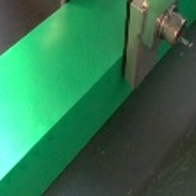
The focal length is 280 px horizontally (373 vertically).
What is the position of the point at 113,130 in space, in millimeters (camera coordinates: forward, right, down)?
(155, 8, 14)

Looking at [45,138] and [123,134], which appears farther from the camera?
[123,134]

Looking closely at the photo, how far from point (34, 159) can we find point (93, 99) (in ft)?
0.11

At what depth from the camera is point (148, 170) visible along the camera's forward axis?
0.15m

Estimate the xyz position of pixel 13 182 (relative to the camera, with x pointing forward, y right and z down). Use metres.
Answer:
(0.115, -0.035, 0.027)

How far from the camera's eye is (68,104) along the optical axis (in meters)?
0.12

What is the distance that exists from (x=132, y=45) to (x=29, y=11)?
9.2 cm

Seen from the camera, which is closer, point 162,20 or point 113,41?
point 162,20

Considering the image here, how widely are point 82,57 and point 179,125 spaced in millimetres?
65

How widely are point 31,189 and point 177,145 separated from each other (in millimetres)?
80

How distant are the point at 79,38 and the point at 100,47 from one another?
0.01m

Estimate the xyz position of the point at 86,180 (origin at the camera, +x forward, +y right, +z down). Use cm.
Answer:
(14.1, -0.6, 3.2)

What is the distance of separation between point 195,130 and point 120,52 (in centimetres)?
5.0

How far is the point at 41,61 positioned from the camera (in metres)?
0.13

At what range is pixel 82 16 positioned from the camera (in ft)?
0.48

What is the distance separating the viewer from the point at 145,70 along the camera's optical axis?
143 millimetres

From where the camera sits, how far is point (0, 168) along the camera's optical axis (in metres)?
0.11

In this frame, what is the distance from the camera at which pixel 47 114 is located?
119 millimetres

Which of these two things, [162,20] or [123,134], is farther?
[123,134]

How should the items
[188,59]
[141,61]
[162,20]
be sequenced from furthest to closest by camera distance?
[188,59] > [141,61] > [162,20]

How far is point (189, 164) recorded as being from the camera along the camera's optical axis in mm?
129

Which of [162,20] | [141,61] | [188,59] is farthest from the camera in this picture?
[188,59]

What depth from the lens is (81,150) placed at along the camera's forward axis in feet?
0.48
